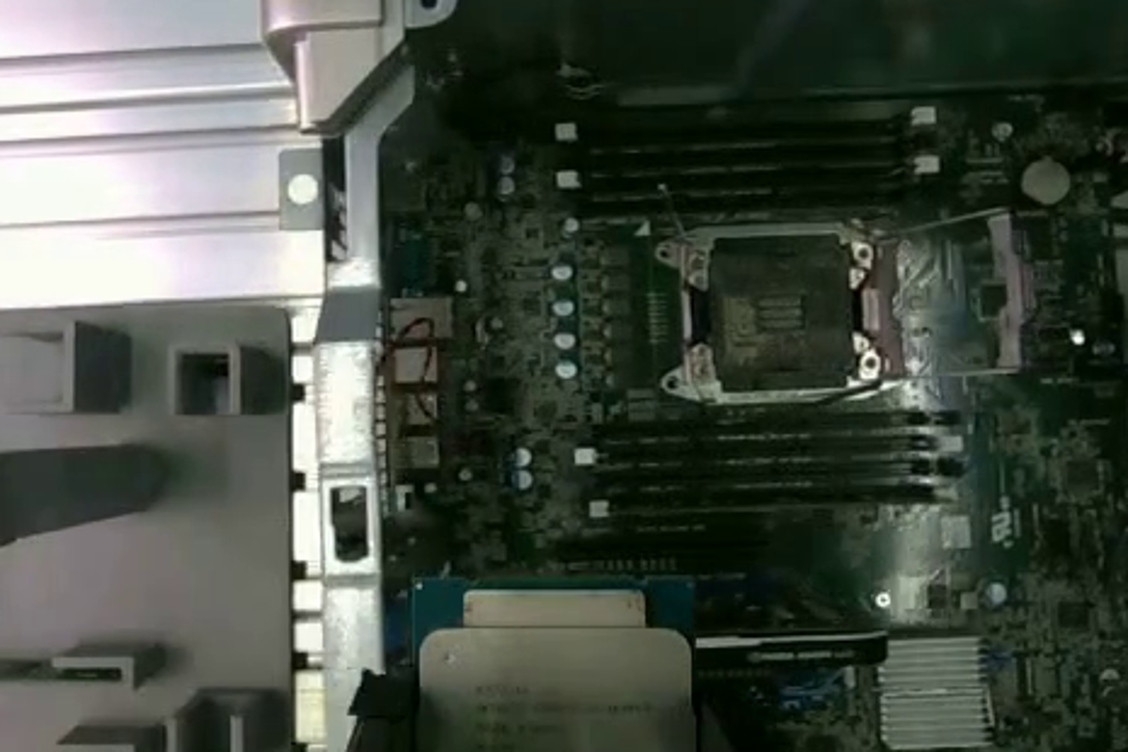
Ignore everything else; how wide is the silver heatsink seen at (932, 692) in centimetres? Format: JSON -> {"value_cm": 4.4}
